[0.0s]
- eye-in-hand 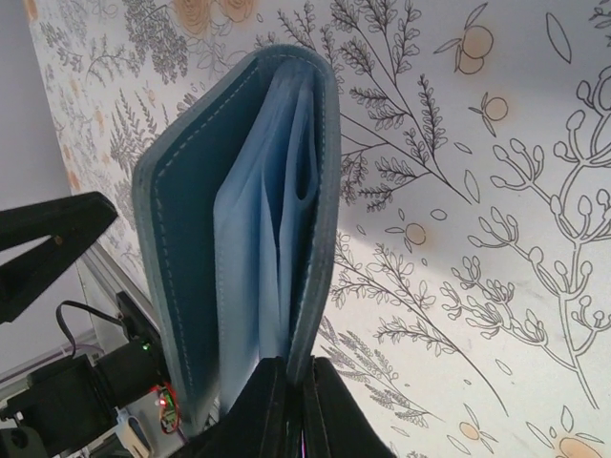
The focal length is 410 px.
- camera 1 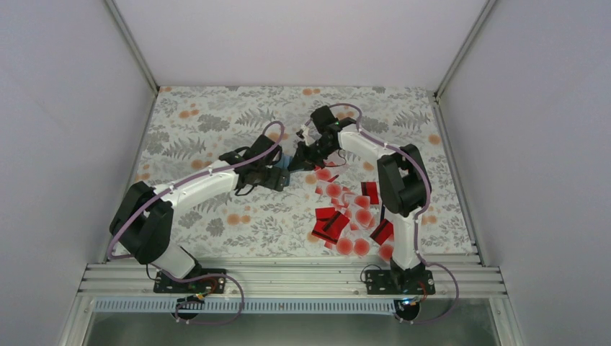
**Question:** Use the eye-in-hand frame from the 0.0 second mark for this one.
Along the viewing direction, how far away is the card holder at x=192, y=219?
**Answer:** 0.09 meters.

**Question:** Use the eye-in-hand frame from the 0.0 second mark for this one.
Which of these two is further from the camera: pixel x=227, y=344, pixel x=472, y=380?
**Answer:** Pixel x=472, y=380 is further.

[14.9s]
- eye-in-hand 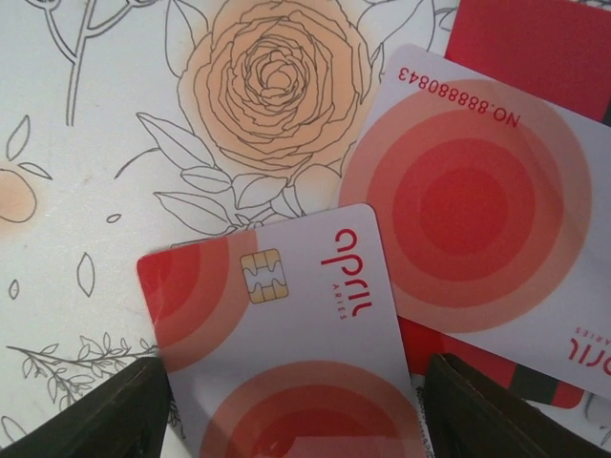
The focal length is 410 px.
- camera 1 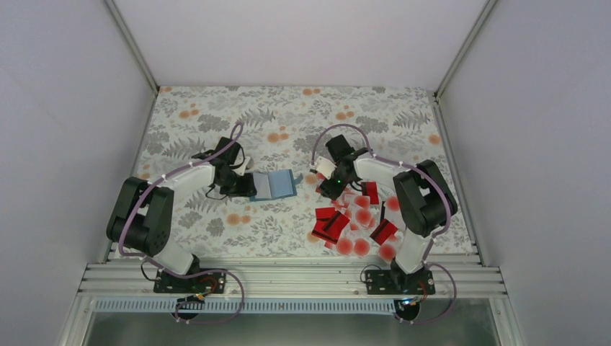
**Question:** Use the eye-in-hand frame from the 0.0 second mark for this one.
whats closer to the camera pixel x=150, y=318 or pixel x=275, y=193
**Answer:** That would be pixel x=275, y=193.

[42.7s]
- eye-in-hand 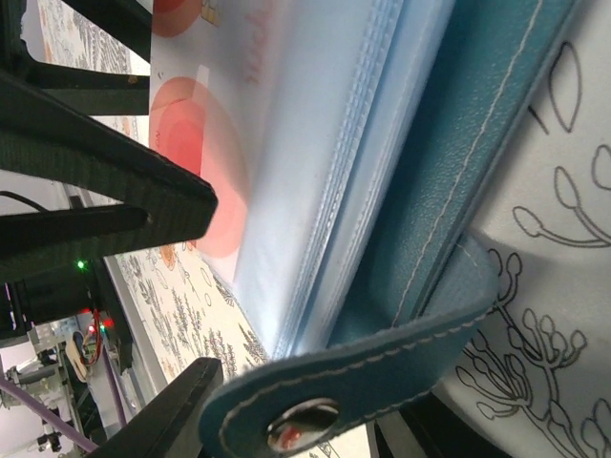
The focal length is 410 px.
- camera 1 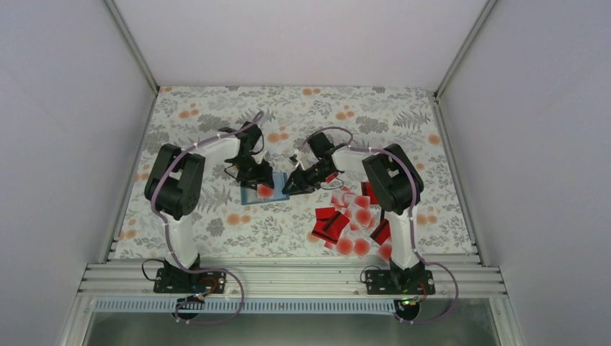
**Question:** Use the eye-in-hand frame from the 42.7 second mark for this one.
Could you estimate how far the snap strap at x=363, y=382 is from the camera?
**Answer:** Its depth is about 0.06 meters.

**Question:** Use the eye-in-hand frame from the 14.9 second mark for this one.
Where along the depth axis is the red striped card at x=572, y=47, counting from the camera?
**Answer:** Roughly 0.09 meters from the viewpoint.

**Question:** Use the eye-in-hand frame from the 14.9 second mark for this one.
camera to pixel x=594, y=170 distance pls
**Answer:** Roughly 0.09 meters.

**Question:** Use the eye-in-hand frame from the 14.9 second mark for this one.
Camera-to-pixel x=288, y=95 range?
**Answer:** Pixel x=288, y=95 sits about 0.09 meters away.

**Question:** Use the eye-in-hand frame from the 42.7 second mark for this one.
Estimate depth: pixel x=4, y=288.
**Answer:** I'd say 0.35 meters.

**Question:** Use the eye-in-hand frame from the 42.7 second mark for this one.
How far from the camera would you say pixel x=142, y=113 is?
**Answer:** Its depth is about 0.14 meters.

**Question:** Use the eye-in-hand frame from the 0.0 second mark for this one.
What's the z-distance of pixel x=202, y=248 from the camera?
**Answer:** Somewhere near 0.10 meters.

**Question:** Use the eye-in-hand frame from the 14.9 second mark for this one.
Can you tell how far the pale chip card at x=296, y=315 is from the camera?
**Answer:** Estimated at 0.09 meters.

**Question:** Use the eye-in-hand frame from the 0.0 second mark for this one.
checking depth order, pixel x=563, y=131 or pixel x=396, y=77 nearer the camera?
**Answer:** Pixel x=563, y=131 is nearer the lens.

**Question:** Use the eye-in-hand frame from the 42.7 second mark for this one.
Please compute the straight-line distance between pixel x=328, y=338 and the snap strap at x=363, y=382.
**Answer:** My estimate is 0.03 meters.

